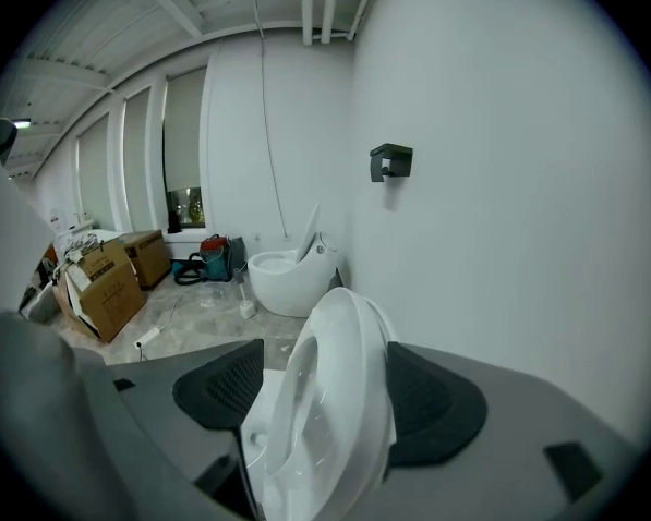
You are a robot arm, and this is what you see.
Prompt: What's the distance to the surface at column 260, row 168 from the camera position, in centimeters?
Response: Looking through the camera, the surface at column 260, row 168 is about 147.8 cm away.

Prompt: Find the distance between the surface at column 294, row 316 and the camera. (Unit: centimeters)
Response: Looking through the camera, the surface at column 294, row 316 is about 124.4 cm away.

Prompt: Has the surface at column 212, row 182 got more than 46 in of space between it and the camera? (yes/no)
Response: Yes.

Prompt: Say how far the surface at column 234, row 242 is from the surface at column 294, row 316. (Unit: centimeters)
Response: Straight-line distance, the surface at column 234, row 242 to the surface at column 294, row 316: 105.7 cm.

